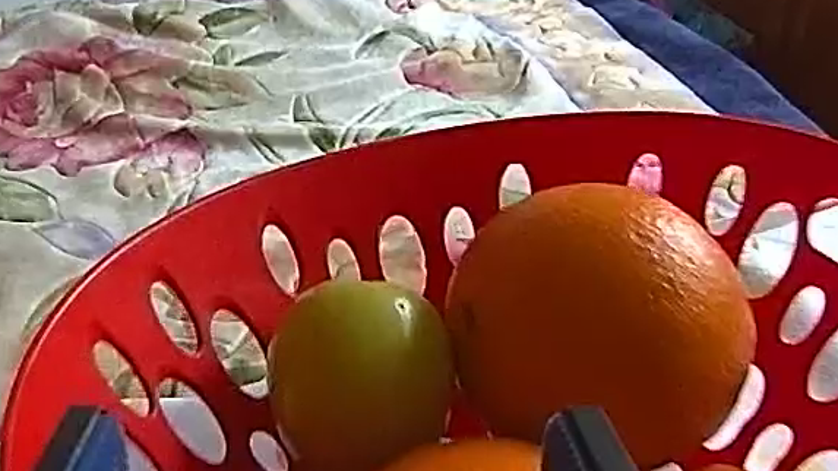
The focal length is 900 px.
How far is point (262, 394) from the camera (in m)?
0.24
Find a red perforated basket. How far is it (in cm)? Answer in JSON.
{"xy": [202, 249], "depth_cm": 23.4}
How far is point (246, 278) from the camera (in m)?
0.24
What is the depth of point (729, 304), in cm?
21.3
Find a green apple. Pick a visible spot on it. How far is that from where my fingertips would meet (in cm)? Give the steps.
Where the fingertips would meet: pixel (336, 426), depth ≈ 13.1 cm
Green apple: pixel (359, 381), depth ≈ 21.3 cm
Ahead = object depth - fingertip depth = 21.3 - 13.1 = 8.2 cm
Right of the fingertips ≈ 0.5 cm
Down from the fingertips ≈ 1.1 cm
Straight-line distance = sqrt(ahead^2 + right^2 + down^2) = sqrt(8.2^2 + 0.5^2 + 1.1^2) = 8.3 cm
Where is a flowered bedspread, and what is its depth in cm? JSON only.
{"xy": [56, 88], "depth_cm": 103.6}
